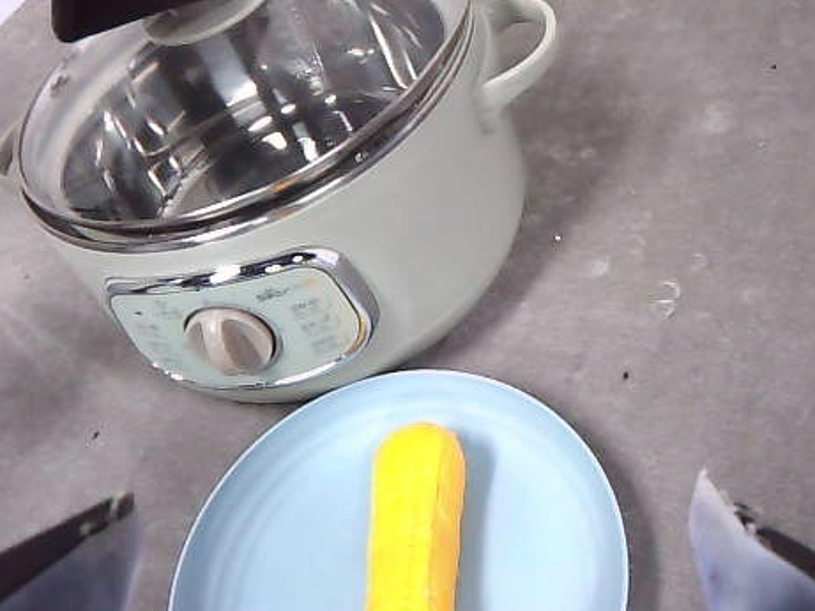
1. To move the lid onto the spot of the corn by the shortest path, which way does it go in the image, left or right?
right
2. When packing items in order from the camera's right side to its left side, would the gripper be packed before the lid?
yes
3. Is there more horizontal room between the plate located at (269, 585) and the right edge of the photo than between it and the left edge?
yes
4. If the image is covered over from the bottom upward, is the corn hidden before the lid?
yes
